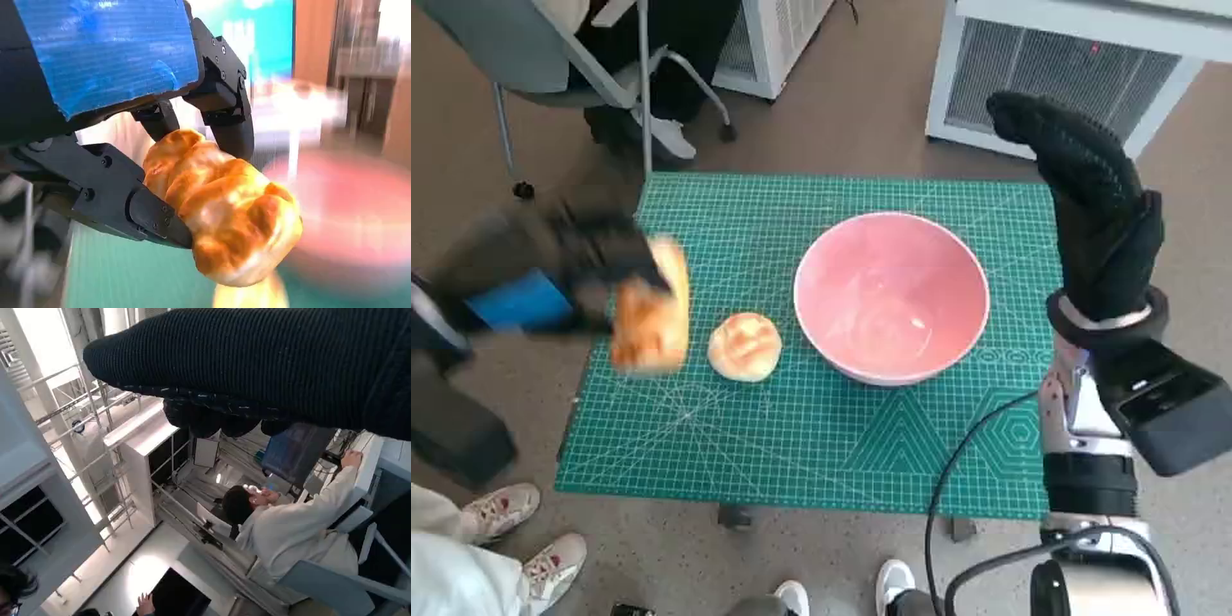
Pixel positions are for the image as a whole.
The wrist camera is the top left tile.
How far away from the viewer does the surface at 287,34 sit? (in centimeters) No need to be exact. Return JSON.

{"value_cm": 104}

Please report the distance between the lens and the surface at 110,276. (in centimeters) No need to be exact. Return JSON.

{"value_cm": 32}

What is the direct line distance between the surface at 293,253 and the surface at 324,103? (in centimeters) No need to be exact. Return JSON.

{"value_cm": 83}

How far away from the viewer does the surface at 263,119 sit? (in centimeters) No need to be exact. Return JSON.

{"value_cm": 100}

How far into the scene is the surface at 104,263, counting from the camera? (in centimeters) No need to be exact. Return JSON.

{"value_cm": 34}

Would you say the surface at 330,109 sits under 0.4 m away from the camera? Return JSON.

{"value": false}

